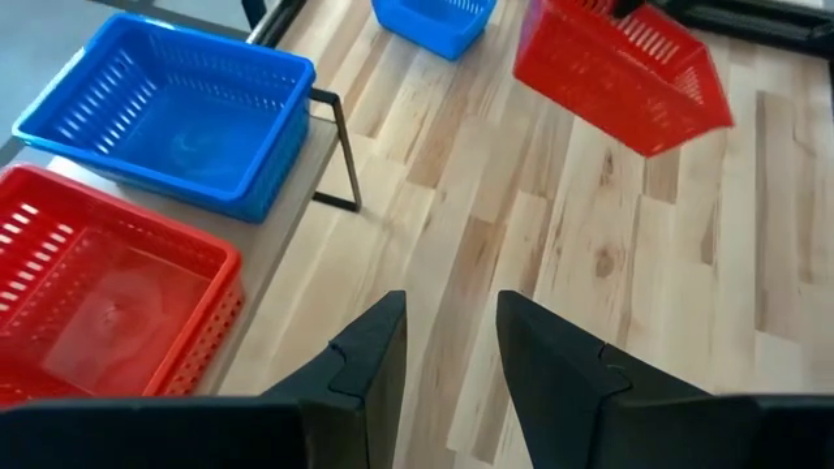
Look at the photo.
- Nudging the blue basket seen at (172, 106) so it sits nearer the image's vertical centre line means moving it which way, right or left? Answer in JSON.
- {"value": "right"}
- With the gripper at the image centre, which of its sides is less likely to bump the red basket seen at (123, 292), right or left? Answer in JSON.
- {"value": "right"}
